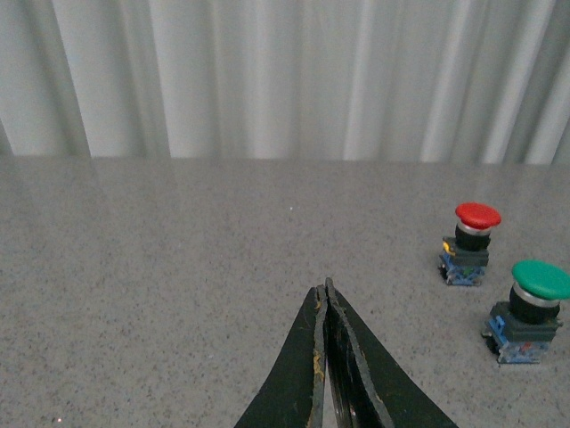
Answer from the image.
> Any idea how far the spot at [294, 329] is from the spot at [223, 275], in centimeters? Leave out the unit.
29.3
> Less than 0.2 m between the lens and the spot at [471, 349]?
no
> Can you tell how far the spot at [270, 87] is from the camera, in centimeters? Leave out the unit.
60.6
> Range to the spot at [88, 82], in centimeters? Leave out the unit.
60.5
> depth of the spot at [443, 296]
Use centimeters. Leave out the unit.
34.0
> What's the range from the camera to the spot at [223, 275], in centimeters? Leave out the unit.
36.3
